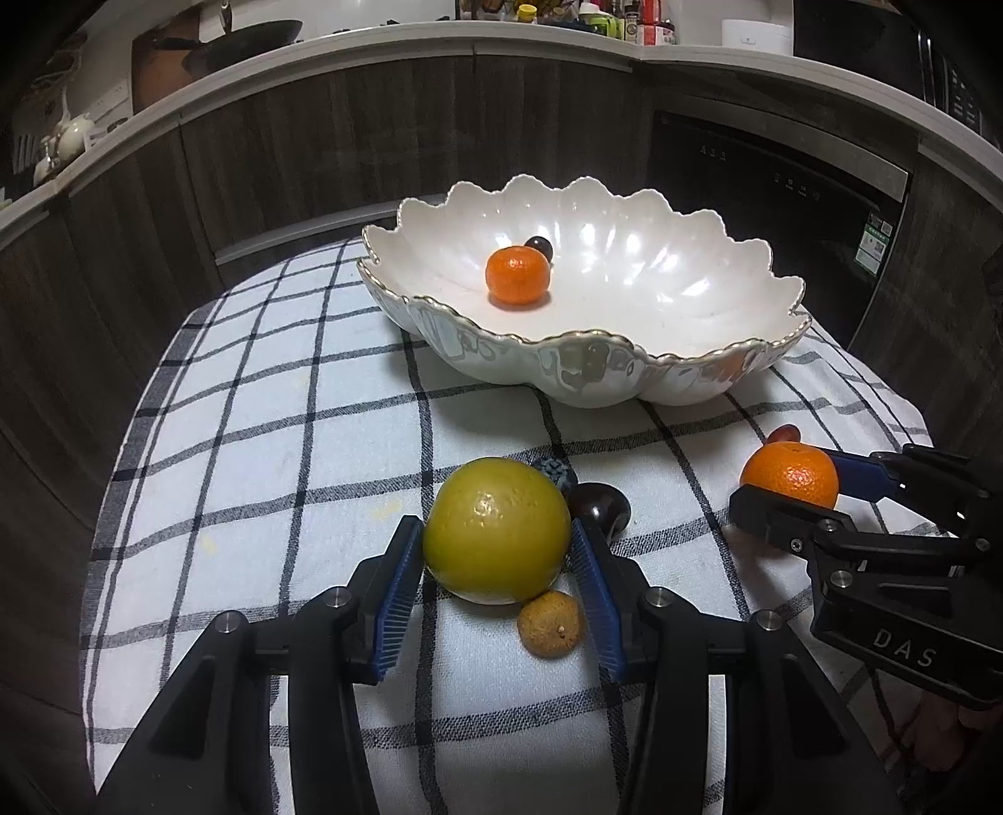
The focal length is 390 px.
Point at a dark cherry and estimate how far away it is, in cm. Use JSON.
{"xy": [600, 502], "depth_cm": 13.4}
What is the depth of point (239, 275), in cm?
64.4
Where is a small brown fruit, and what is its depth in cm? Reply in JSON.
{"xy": [548, 624], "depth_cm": 10.5}
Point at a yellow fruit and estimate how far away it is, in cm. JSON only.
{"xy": [496, 538], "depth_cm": 9.9}
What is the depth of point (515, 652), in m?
0.115
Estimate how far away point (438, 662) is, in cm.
11.2
